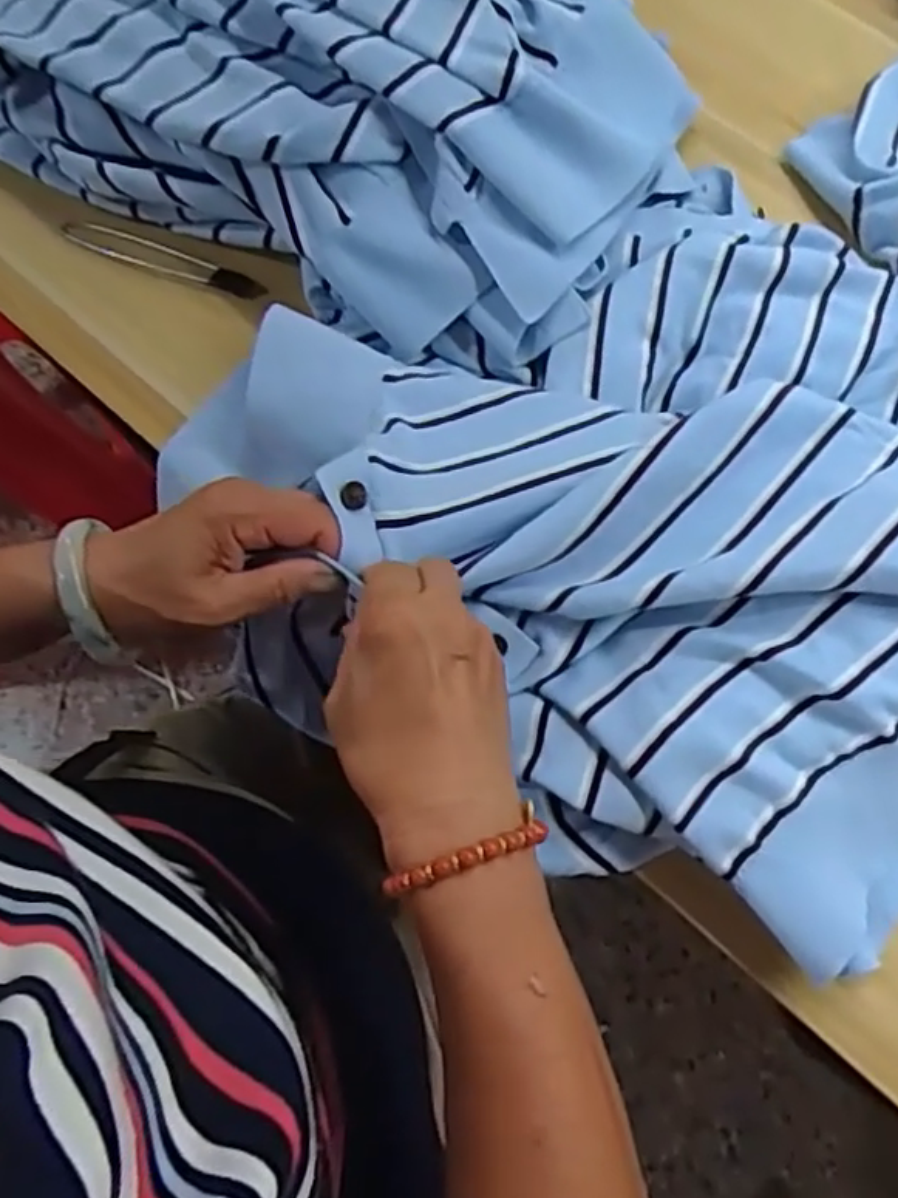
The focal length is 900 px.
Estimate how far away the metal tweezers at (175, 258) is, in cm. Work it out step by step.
Opposite edges: (63, 227), (265, 293)
True span across the view ≈ 13.5 cm
Span in pixels = √((265 - 63)² + (293 - 227)²) = 213 px
Depth = focal length × true span / span in pixels = 900 × 13.5 / 213 = 57.0 cm
